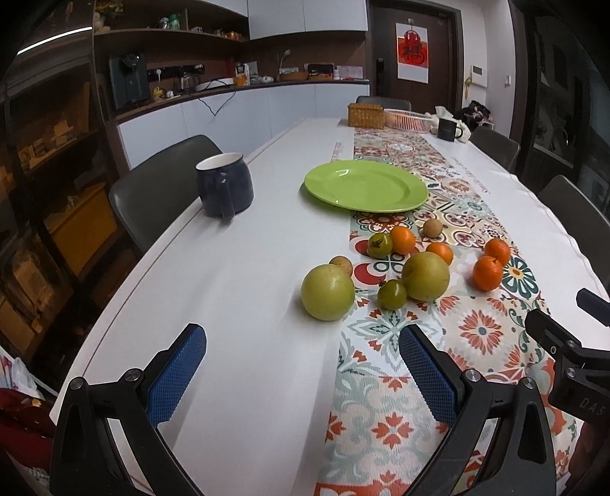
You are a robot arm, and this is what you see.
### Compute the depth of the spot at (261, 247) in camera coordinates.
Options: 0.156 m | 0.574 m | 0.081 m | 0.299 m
0.299 m

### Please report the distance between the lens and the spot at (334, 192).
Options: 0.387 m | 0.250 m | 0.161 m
0.387 m

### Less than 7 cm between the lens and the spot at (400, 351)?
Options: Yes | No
No

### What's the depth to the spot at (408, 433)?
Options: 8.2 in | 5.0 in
5.0 in

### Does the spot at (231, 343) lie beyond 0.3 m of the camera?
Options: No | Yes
No

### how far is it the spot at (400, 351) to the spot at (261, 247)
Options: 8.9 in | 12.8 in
8.9 in

